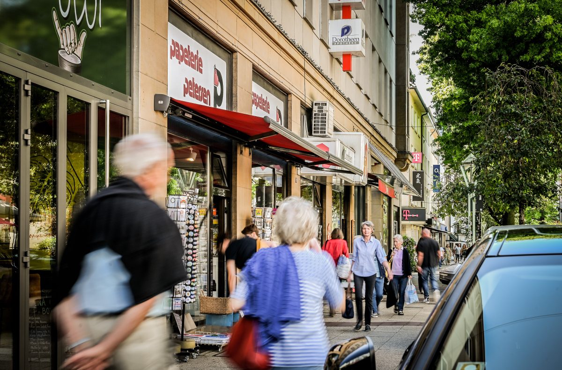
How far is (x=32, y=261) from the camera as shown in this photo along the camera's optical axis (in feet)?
21.0

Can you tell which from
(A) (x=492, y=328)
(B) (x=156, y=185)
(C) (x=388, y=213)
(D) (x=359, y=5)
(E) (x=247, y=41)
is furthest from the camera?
(C) (x=388, y=213)

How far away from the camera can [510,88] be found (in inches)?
661

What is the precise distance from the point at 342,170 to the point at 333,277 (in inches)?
522

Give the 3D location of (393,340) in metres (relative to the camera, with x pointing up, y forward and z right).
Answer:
(-2.27, 9.86, 1.64)

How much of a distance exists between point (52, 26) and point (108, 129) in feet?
4.82

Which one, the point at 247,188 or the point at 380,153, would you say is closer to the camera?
the point at 247,188

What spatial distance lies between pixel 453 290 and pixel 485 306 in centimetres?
14

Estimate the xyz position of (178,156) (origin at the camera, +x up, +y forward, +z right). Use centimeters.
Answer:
(45, 1062, -162)

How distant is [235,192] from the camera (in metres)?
12.7

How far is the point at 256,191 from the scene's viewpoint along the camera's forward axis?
1455 cm

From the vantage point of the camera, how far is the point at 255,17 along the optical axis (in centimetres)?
1309

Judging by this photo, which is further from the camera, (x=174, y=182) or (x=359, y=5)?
(x=359, y=5)

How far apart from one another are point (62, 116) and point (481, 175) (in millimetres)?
11882

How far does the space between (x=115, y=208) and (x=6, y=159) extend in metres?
3.65

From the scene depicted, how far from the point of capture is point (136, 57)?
8.51 meters

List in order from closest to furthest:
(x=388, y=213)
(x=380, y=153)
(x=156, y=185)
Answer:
(x=156, y=185) → (x=380, y=153) → (x=388, y=213)

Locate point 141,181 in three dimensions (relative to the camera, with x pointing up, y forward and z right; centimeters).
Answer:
(1, 309, -64)

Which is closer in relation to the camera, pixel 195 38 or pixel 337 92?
pixel 195 38

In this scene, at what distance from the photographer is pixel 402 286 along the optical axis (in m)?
14.4

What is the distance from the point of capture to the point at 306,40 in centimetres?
1739

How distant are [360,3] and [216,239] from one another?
34.0ft

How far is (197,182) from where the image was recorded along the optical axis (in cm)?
1136
